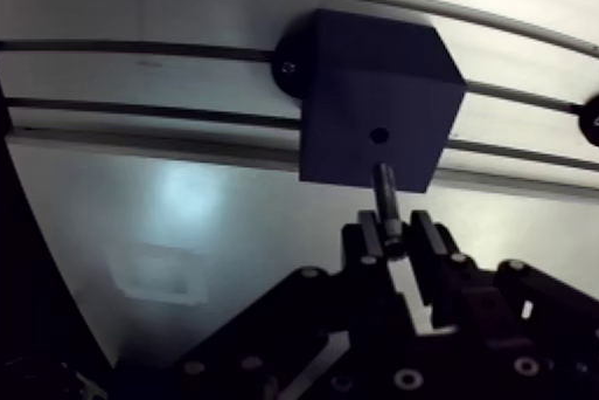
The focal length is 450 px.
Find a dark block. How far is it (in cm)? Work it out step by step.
Pixel: (389, 85)
Opposite edges: (307, 94), (457, 111)
Apparent size = √((457 - 307)² + (111 - 94)²) = 151 px
Real size ≈ 7.5 cm
Distance = focal length × real size / apparent size = 450 × 7.5 / 151 = 22.4 cm
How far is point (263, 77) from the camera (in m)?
0.281
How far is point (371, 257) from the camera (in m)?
0.138
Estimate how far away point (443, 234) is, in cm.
15.6
